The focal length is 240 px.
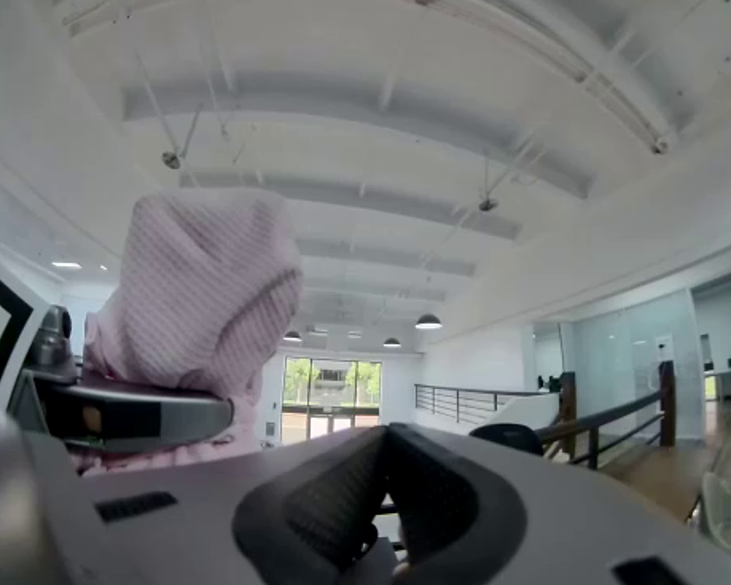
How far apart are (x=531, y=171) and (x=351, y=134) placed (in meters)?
2.13

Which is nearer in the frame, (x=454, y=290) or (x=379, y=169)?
(x=379, y=169)

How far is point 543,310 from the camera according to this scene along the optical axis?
3.13 metres

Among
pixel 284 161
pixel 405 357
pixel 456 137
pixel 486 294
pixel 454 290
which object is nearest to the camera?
pixel 456 137

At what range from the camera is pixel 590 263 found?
241.2 centimetres

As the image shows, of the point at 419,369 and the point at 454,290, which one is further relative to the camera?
the point at 419,369

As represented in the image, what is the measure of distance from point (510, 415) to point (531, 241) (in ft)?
9.38

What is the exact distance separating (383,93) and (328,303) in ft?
16.15

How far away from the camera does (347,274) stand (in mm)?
5369

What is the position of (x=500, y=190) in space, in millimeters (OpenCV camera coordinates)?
(1828, -1428, 2862)

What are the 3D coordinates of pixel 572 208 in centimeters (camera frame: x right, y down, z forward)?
(305.2, -131.4, 274.5)

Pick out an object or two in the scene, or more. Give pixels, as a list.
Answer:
- pink cloth (198, 298)

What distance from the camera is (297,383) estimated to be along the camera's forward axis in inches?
239.40

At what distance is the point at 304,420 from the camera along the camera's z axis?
19.390ft

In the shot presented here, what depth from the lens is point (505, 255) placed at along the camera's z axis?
13.474ft

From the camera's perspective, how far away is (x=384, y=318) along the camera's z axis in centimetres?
657.0

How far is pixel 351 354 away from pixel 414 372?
6.134 ft

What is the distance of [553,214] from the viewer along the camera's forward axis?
119.27 inches
